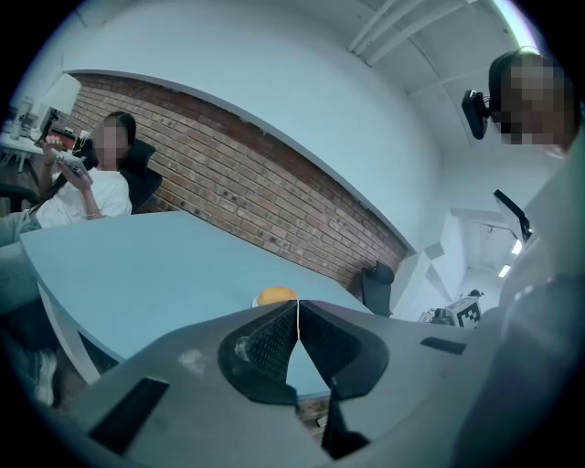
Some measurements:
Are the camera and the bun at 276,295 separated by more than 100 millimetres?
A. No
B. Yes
B

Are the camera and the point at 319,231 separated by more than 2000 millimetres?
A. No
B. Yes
A

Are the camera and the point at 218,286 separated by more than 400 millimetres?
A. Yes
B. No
B

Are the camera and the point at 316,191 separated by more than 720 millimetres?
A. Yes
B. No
A

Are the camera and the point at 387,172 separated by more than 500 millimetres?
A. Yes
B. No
A

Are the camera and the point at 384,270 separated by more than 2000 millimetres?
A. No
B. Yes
A

